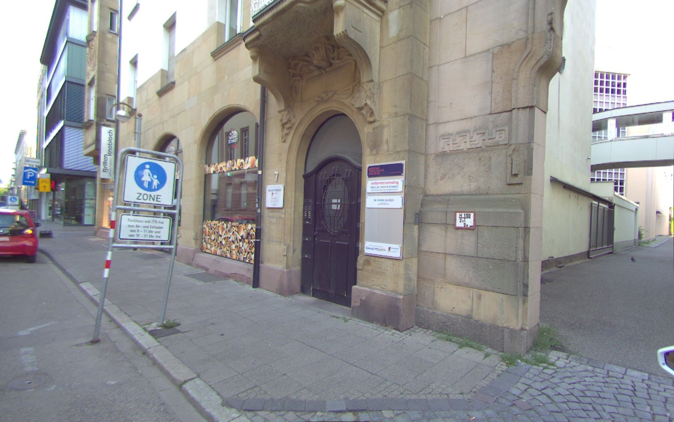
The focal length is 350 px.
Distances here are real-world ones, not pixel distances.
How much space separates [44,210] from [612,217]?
4962cm

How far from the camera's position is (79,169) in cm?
2669

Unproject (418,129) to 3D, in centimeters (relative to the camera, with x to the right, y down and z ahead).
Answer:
(104, -106, 455)

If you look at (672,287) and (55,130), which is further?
(55,130)

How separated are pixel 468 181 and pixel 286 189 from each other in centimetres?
320

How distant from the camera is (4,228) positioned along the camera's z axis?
9615mm

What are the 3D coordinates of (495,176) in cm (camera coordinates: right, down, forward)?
(176, -40, 391)

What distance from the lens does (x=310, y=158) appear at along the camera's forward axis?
650 centimetres

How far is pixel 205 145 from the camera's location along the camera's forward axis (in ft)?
30.1

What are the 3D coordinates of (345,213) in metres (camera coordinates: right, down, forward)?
(0.10, 0.00, 5.34)

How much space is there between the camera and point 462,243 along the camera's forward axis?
160 inches

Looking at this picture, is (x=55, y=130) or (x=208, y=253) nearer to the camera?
(x=208, y=253)

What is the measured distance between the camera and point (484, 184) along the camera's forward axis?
400cm

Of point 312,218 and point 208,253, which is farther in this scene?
point 208,253

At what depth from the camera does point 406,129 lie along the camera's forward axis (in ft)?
14.3

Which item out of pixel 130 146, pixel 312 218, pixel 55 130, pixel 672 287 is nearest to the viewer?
pixel 312 218

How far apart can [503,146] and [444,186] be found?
82cm

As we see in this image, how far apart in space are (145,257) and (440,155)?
887 centimetres

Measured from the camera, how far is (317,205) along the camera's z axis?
5.98 m

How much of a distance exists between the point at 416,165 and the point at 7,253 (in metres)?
11.8

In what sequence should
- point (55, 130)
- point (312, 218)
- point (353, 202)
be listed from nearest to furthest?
point (353, 202)
point (312, 218)
point (55, 130)

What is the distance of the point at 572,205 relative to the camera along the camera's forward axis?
11322 mm

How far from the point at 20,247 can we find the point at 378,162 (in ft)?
36.2
